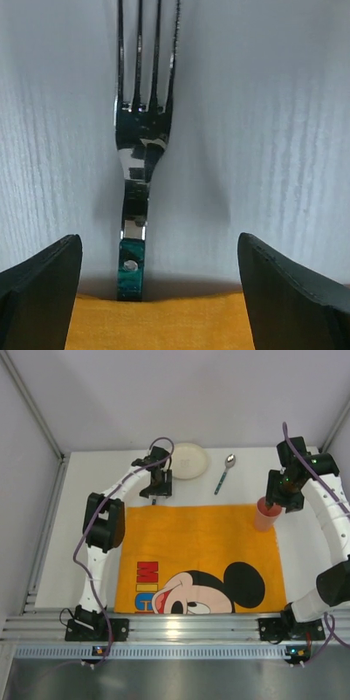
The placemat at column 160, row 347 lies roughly 3 in from the fingertips.
